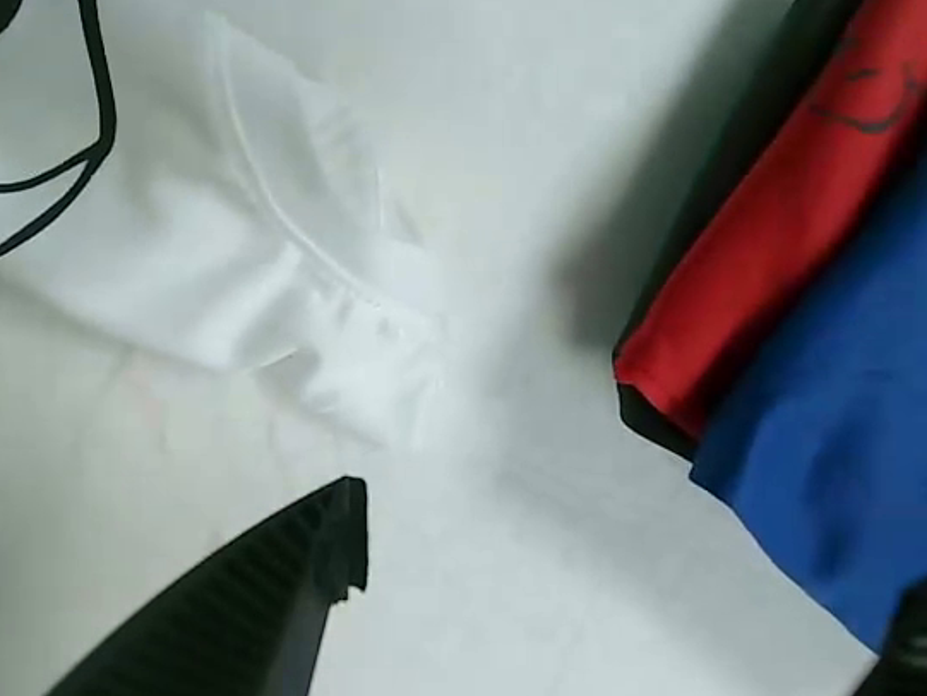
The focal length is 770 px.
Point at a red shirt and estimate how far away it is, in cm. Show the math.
Pixel: (770, 242)
Edge pixels: (751, 167), (847, 235)
Size in pixels = √((847 - 751)² + (235 - 167)²) = 118 px
Actual size ≈ 3.1 cm
Depth = focal length · actual size / size in pixels = 770 · 3.1 / 118 = 20.2 cm
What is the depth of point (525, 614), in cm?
26.7
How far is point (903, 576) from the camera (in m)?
0.195
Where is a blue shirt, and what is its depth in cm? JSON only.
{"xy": [847, 446], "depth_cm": 18.9}
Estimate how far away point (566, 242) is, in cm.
24.5
